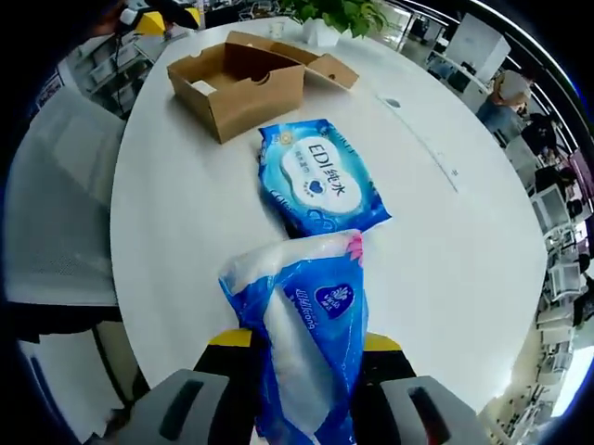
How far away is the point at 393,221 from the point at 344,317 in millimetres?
196

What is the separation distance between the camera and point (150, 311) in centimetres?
16.8

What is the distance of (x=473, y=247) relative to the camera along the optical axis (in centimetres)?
24.6

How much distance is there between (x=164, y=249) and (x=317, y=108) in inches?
12.94

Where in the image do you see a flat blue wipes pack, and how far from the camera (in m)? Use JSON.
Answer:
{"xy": [314, 181], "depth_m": 0.205}

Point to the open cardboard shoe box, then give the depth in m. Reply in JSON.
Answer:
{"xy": [238, 79], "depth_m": 0.313}

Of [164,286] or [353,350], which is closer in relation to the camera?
[353,350]

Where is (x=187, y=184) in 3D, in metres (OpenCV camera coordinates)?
(-0.157, -0.072, 0.223)

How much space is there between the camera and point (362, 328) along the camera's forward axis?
76mm

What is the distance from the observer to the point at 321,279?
0.298ft

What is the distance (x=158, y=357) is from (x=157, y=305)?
0.066m

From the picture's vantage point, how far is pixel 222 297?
187mm

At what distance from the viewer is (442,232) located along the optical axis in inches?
9.65

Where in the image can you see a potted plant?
[338, 18]

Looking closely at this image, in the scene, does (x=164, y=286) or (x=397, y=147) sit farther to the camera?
(x=397, y=147)

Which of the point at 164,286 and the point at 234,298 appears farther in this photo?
the point at 164,286

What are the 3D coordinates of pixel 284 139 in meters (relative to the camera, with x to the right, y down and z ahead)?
(-0.025, -0.120, 0.215)

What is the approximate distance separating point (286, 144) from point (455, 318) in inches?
13.05

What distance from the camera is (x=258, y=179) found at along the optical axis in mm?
235

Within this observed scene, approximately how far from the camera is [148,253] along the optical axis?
189 mm
